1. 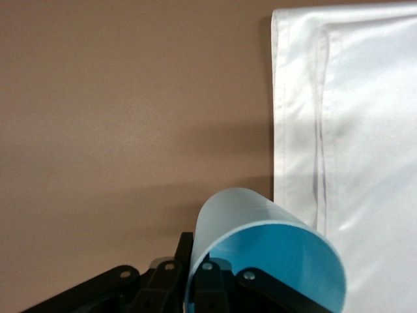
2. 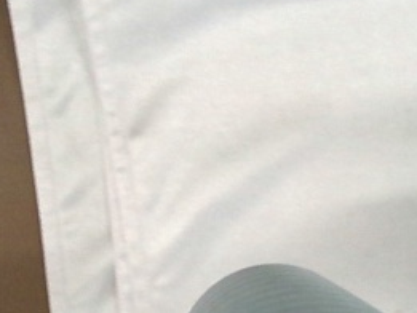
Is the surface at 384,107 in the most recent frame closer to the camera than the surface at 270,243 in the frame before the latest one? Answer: no
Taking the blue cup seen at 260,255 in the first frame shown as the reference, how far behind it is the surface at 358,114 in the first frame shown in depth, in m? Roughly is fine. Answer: approx. 0.04 m
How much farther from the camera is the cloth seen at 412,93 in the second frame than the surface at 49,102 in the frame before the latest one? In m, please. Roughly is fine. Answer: 0.14 m
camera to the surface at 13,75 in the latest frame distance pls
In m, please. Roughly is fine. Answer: approx. 0.37 m
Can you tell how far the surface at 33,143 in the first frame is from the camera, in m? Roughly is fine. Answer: approx. 0.24 m
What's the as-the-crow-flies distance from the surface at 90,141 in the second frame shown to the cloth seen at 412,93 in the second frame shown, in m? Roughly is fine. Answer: approx. 0.20 m
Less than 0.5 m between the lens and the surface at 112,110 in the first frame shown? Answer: yes
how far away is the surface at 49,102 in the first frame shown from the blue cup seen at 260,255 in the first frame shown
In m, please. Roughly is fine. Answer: approx. 0.23 m
